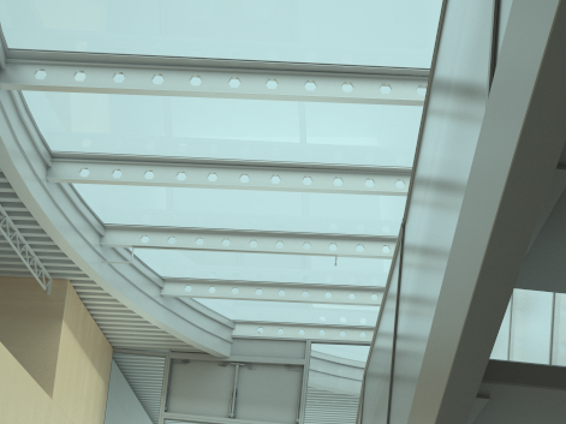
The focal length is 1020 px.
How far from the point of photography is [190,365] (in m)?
14.9

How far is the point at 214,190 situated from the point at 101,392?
4577 mm

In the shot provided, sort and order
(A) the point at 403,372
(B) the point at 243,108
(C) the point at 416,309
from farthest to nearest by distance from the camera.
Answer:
1. (B) the point at 243,108
2. (A) the point at 403,372
3. (C) the point at 416,309

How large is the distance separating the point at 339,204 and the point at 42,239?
3.10 m

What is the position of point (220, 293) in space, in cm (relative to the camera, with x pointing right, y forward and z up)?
(-81, 1347, -104)

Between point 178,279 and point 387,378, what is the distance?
10.6 metres

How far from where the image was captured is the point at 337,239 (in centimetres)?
1192

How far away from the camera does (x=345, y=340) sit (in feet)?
49.0

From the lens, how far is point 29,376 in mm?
10666

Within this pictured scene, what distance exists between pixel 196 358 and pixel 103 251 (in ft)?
11.1

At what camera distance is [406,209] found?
294 cm

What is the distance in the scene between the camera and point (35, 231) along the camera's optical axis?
430 inches

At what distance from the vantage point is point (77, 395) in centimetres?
1280

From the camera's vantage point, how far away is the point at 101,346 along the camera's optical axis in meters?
14.1

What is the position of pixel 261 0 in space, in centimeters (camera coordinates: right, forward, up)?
(-14, 799, 142)

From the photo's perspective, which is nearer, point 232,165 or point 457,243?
point 457,243

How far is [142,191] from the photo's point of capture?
11.1 metres

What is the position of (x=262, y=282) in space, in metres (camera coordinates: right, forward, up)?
(-0.27, 13.44, -0.90)

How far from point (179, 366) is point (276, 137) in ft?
19.5

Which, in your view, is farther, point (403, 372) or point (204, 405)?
point (204, 405)

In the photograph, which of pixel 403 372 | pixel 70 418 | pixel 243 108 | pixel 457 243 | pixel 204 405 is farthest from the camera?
pixel 204 405

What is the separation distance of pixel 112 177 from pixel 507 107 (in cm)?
928

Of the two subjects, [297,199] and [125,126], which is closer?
[125,126]
